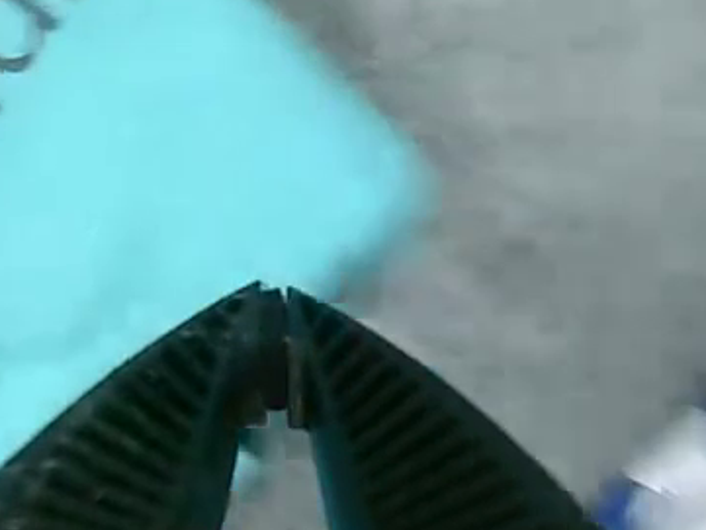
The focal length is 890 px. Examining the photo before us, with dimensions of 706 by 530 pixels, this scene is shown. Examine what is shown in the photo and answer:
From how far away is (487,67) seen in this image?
0.521 feet

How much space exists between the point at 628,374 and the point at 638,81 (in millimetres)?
63

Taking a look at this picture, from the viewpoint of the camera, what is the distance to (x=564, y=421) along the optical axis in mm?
193

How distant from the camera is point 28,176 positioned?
0.521 feet

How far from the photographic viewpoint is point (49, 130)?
0.511 ft

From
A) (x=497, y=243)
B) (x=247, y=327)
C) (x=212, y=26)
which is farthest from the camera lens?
(x=497, y=243)

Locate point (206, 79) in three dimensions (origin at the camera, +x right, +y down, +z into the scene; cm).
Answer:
(-2.6, -3.3, 15.5)

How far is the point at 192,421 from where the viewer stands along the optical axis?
10.5cm

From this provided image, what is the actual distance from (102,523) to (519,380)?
0.11 metres

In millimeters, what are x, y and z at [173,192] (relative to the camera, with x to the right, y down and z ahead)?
(-33, -13, 163)

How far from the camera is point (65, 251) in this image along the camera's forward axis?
165mm

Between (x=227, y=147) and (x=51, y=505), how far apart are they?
0.274ft

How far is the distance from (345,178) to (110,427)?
0.08 metres

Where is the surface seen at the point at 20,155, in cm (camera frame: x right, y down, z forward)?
(-5.9, -2.0, 15.7)

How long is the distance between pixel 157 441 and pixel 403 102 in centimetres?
8.3

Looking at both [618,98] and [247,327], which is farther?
[618,98]

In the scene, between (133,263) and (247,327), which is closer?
(247,327)

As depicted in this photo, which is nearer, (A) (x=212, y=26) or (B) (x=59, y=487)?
(B) (x=59, y=487)

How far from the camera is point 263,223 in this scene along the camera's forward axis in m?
0.17

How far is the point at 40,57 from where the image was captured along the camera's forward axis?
0.15 metres

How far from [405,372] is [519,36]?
2.82 inches

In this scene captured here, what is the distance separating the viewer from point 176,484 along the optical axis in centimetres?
9.5

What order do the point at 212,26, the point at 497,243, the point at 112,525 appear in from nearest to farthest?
1. the point at 112,525
2. the point at 212,26
3. the point at 497,243
